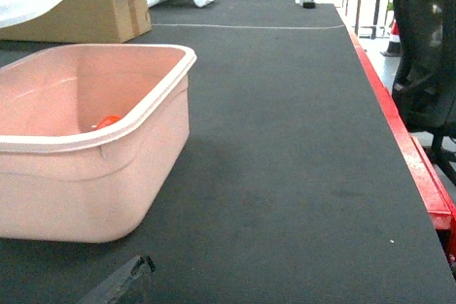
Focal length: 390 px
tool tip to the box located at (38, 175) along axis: 232 millimeters
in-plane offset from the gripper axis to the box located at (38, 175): 228 millimeters to the left, then 106 millimeters down
